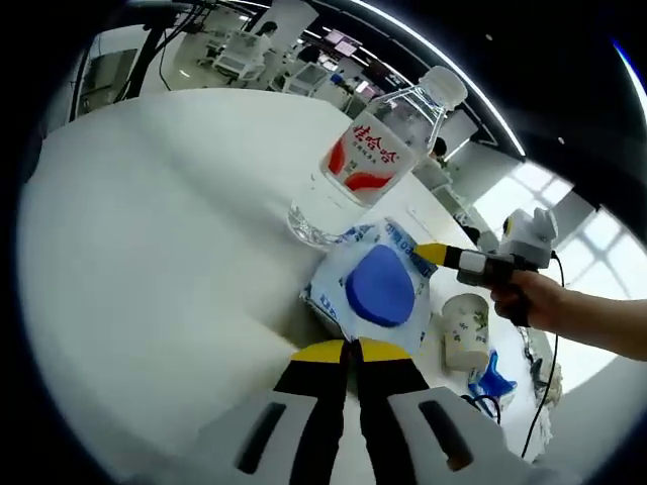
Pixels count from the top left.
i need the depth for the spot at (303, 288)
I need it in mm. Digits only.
153
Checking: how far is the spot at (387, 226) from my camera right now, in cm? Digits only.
28.0
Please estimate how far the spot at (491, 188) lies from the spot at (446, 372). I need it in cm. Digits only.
480.6
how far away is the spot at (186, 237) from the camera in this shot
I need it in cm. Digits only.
11.0
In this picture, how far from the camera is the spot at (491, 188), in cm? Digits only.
364.9
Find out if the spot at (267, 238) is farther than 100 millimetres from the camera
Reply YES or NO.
YES
